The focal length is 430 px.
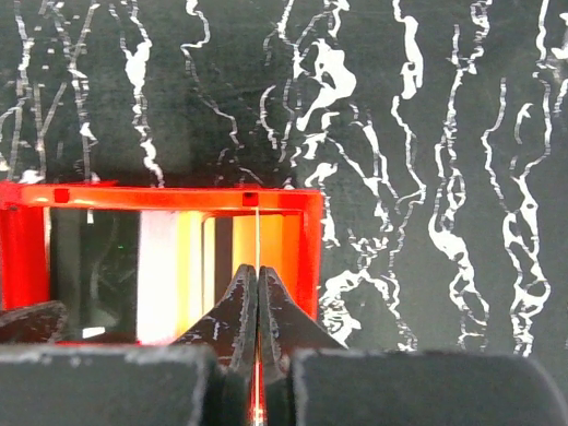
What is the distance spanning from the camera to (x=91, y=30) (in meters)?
0.260

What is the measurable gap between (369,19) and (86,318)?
264 millimetres

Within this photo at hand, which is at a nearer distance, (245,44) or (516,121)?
(245,44)

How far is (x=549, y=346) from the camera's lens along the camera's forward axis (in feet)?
1.062

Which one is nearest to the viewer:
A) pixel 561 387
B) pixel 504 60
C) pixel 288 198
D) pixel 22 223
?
pixel 288 198

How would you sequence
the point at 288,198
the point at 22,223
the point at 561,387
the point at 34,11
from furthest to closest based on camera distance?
the point at 561,387, the point at 34,11, the point at 22,223, the point at 288,198

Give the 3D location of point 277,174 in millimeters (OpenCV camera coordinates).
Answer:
(-4, -25, 284)

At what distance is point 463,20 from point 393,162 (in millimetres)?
104

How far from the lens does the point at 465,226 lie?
30.5 cm

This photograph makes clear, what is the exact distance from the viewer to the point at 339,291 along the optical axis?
0.299 meters

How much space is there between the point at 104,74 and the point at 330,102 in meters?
0.145

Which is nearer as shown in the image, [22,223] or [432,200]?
[22,223]

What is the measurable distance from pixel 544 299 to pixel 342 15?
0.814ft

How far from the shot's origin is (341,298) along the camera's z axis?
0.299 metres

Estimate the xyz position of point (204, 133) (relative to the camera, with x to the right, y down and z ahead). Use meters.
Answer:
(-0.051, -0.051, 0.276)

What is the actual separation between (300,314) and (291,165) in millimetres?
194

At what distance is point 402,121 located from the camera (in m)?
0.291

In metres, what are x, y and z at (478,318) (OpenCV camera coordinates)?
(0.141, 0.077, 0.314)

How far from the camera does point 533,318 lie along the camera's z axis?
0.320 metres

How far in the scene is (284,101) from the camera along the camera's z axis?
11.02 inches

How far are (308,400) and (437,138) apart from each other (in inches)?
11.37

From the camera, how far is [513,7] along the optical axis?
0.293m
